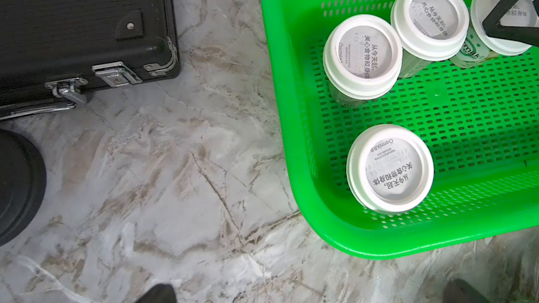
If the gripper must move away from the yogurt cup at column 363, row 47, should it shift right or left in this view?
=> left
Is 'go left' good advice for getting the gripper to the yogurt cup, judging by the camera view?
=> no
